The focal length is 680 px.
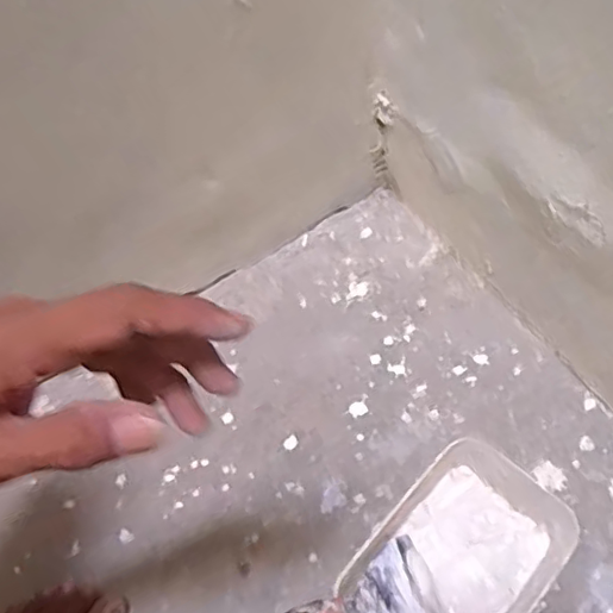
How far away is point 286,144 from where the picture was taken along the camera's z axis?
0.672 meters

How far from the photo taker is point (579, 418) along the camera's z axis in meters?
0.675

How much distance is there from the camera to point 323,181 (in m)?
0.721

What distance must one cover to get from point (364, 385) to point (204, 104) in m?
0.322

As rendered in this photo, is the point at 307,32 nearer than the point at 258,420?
Yes

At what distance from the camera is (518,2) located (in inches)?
18.88

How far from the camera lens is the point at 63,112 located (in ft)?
1.713

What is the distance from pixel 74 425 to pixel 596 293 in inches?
18.79

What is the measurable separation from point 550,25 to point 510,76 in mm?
65

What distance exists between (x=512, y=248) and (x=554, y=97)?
180 mm

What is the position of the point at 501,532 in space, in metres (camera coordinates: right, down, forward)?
(0.186, 0.216, 0.627)

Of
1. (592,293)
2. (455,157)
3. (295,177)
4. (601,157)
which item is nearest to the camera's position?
(601,157)

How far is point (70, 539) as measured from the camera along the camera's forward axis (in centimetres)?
67.5

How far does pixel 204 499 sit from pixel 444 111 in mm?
439

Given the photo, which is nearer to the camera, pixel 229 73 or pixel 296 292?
pixel 229 73

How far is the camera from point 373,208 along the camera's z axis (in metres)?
0.808

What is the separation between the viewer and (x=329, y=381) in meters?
0.726

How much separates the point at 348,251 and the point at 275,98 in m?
0.211

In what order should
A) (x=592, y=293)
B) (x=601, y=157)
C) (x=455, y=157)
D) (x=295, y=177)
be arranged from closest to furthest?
1. (x=601, y=157)
2. (x=592, y=293)
3. (x=455, y=157)
4. (x=295, y=177)

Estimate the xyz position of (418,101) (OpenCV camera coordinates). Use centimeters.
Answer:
(10.5, -19.0, 63.6)

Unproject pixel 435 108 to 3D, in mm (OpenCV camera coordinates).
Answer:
(118, -179, 619)

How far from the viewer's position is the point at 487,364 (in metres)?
0.713

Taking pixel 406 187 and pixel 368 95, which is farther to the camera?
pixel 406 187
